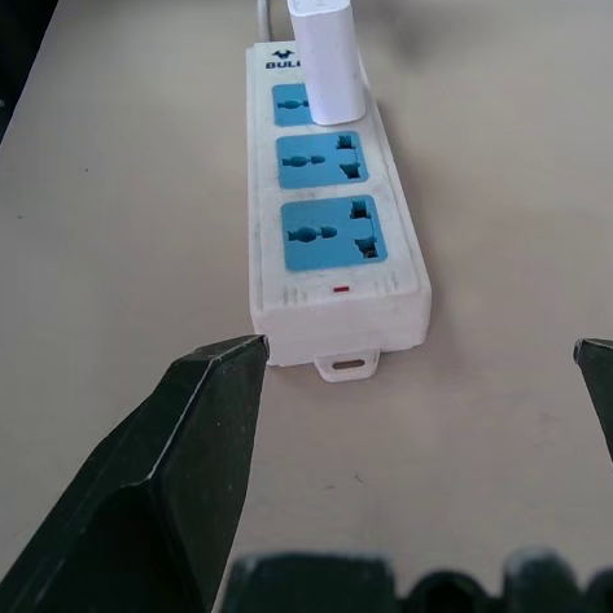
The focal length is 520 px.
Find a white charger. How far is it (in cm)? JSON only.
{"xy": [327, 52], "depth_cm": 19.6}
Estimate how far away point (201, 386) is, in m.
0.071
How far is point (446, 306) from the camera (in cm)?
20.9
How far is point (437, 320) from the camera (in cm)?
20.4
